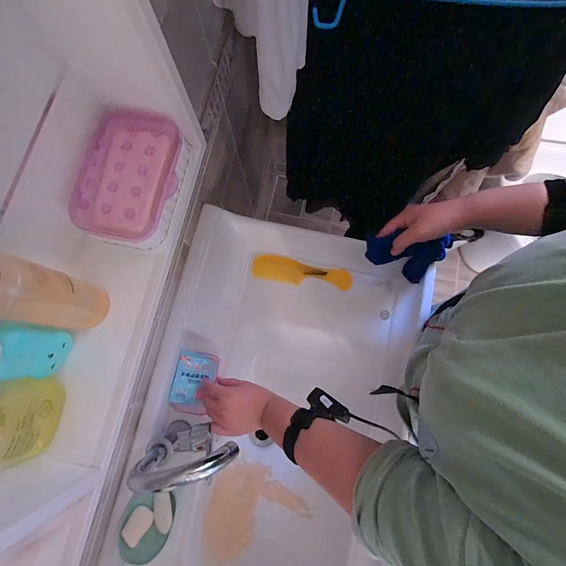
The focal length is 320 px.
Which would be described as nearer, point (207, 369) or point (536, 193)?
point (536, 193)

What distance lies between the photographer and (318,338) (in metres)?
0.667

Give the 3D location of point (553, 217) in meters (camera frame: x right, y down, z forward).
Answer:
(0.343, -0.083, 0.402)

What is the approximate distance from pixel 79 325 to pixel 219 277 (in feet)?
1.199

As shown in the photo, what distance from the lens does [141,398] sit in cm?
54.0

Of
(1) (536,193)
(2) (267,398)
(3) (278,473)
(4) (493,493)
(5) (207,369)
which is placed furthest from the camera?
(3) (278,473)

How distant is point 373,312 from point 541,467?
1.508 feet

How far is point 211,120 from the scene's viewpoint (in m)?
0.600

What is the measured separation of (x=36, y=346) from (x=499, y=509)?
0.355 meters

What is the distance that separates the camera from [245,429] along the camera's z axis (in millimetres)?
536

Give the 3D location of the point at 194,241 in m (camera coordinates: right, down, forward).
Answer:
(-0.172, -0.081, 0.617)

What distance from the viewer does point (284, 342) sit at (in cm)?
67.1

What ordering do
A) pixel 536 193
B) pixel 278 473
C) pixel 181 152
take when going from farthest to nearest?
pixel 278 473 → pixel 536 193 → pixel 181 152

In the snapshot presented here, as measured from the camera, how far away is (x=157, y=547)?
50.3cm

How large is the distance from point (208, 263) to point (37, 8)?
442 millimetres

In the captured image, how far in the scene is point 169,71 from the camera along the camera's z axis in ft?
0.811

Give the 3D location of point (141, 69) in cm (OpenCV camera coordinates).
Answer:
(-11.1, -16.7, 24.9)

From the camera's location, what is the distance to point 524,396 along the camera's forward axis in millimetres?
236

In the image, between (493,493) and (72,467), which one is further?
(72,467)

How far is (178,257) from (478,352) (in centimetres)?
49.6

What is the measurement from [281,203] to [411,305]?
1.001 meters

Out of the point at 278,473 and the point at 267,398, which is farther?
the point at 278,473

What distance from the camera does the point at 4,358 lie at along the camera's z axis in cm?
22.5
